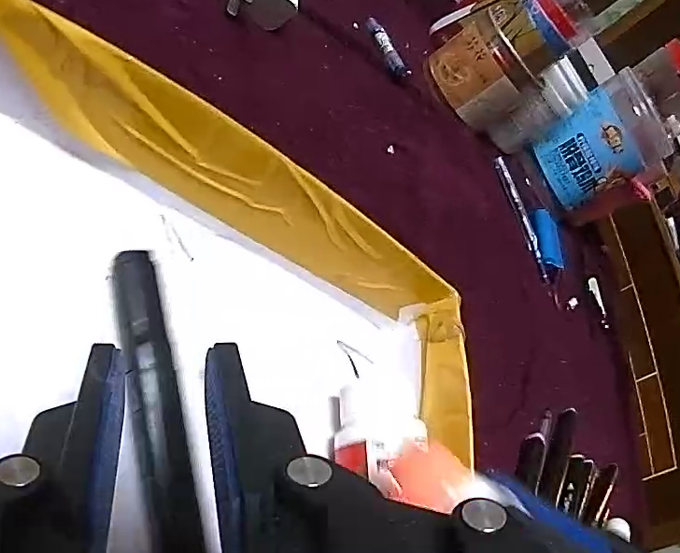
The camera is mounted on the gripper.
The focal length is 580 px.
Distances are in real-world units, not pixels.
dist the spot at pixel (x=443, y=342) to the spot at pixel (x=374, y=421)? About 60 millimeters.
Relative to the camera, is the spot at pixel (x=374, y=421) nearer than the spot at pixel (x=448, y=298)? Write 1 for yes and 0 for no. 1
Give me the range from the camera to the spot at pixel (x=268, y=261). About 217 millimeters.
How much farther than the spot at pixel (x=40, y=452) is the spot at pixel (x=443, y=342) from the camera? About 161 millimeters.
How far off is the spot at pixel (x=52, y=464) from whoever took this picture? About 76 millimeters.
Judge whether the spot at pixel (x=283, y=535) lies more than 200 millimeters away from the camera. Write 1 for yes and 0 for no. 0
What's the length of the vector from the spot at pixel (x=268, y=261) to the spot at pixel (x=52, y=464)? About 146 millimeters.
